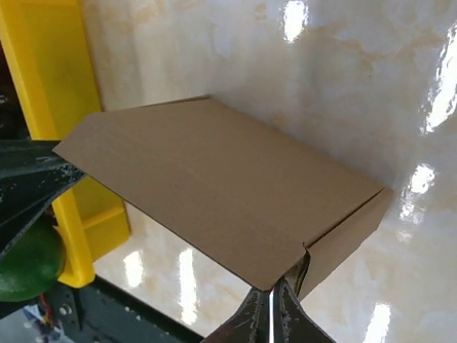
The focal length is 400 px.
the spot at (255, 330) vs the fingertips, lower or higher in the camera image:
lower
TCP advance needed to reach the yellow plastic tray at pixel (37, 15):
17.8 cm
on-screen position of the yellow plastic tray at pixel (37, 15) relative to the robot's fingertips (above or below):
above
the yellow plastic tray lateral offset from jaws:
left 14.6 cm
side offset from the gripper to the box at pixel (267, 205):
left 0.2 cm
